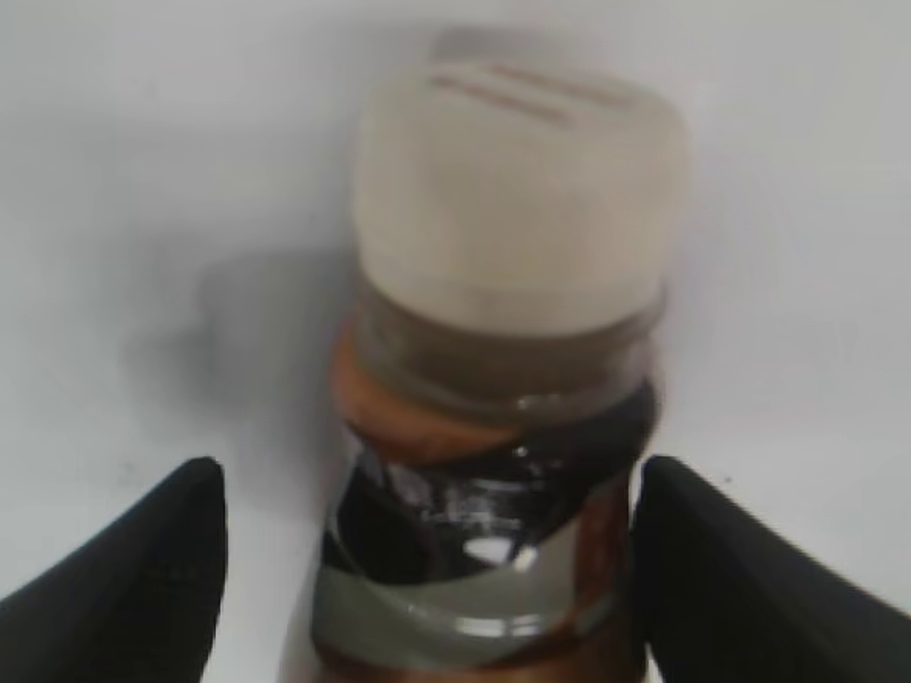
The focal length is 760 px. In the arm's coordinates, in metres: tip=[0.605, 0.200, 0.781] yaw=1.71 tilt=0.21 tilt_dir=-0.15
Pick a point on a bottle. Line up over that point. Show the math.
Bottle: at (512, 464)
Going straight down, the gripper lands at: (433, 454)
Offset right in the picture ~ 0.009 m
Offset up in the picture ~ 0.042 m
Picture right, in the arm's axes = (cos(yaw), sin(yaw)) = (cos(1.71), sin(1.71)) = (-0.139, 0.990)
Picture up, in the arm's axes = (-sin(yaw), cos(yaw)) = (-0.990, -0.139)
Move = offset right * picture right + offset up * picture up = 0.009 * (-0.139, 0.990) + 0.042 * (-0.990, -0.139) = (-0.043, 0.003) m
Goal = tip + move = (0.605, 0.200) + (-0.043, 0.003) = (0.562, 0.203) m
Length of the move = sqrt((-0.043)**2 + 0.003**2) = 0.043 m
Lined up to begin with (within 0.02 m)? 0.043 >= 0.02, so no
